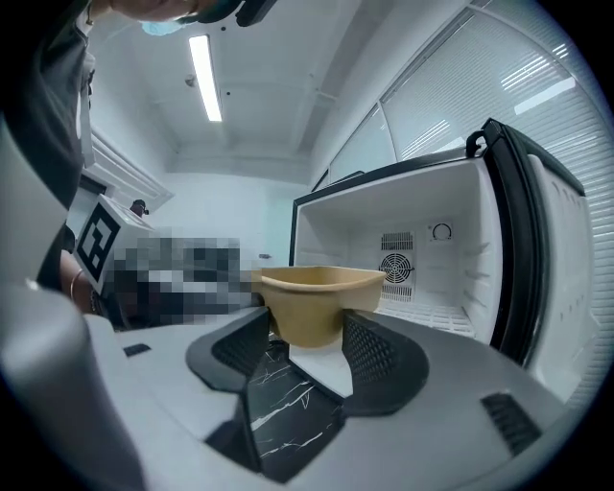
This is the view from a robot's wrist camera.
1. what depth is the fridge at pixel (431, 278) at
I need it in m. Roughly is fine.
0.29 m.
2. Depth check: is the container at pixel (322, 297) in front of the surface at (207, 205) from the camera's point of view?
yep
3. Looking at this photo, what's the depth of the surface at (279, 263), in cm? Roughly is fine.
Its depth is about 252 cm.
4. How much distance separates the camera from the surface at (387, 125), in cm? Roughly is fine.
That's 84 cm.
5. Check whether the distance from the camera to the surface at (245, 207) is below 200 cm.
nope
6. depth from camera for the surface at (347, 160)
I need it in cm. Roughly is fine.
Approximately 145 cm.
